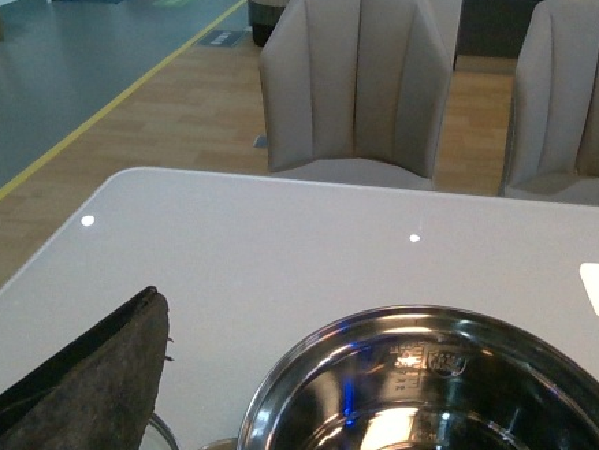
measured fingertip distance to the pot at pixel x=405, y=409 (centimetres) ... 33.1
